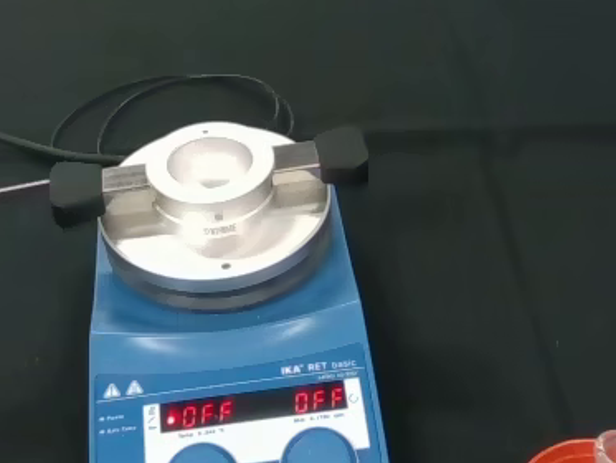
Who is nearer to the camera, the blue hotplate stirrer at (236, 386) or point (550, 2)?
The blue hotplate stirrer at (236, 386).
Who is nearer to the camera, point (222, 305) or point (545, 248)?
Point (222, 305).
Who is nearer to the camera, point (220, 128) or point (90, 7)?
Point (220, 128).
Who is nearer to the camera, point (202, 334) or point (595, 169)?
Point (202, 334).
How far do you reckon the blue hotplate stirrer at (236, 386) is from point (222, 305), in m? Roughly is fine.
0.05 meters.
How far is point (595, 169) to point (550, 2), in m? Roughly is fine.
0.25 meters.
